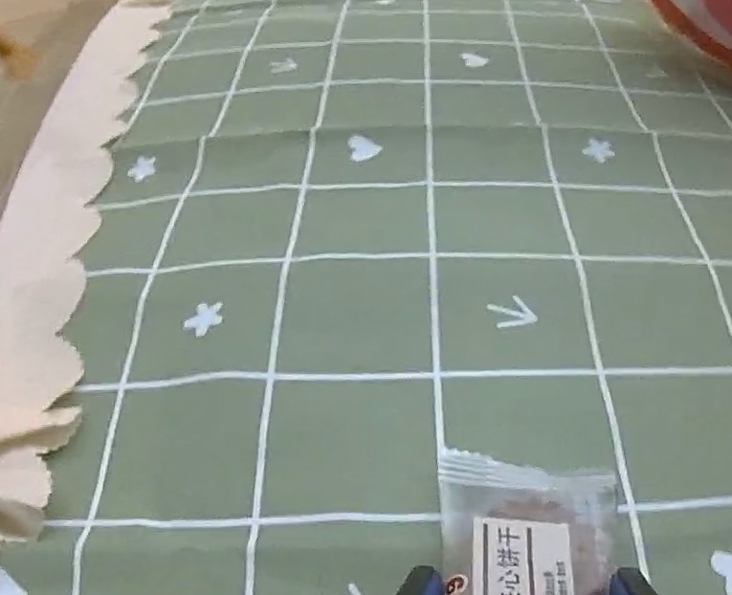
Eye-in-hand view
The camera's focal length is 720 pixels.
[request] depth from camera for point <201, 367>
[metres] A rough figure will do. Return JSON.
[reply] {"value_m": 0.22}
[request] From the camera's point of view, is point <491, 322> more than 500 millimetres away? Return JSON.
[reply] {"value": false}
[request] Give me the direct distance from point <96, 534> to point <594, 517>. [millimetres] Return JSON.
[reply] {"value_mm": 136}
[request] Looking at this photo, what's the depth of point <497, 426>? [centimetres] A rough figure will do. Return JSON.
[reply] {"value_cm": 20}
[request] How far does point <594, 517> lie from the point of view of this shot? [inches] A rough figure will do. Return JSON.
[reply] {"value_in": 7}
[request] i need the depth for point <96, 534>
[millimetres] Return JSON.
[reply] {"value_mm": 181}
